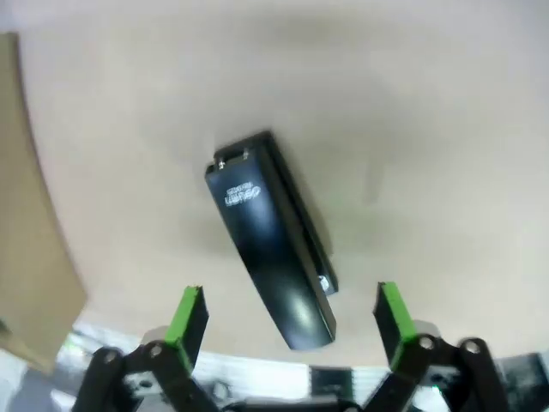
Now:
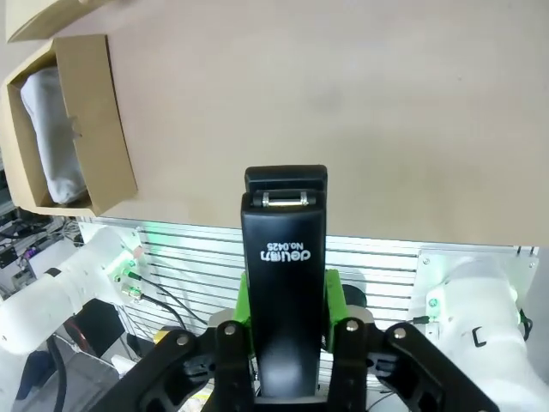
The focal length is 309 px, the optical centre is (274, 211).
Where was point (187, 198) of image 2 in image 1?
hidden
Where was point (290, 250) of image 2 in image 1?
moved
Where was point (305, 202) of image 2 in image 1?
moved
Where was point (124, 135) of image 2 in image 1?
[59, 224]
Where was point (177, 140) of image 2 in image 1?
[168, 258]
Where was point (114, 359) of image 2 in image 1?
[57, 398]
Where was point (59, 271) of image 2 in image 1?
out of view
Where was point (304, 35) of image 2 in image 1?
[461, 145]
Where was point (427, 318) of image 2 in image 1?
hidden
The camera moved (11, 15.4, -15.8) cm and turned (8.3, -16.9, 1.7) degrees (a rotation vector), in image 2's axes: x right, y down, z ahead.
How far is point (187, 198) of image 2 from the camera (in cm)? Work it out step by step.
Match in image 1: hidden, so can't triangulate
Estimated depth ≈ 40.0 cm
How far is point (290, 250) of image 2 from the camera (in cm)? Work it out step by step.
Match in image 1: it moved, so can't triangulate
Estimated depth ≈ 10.2 cm
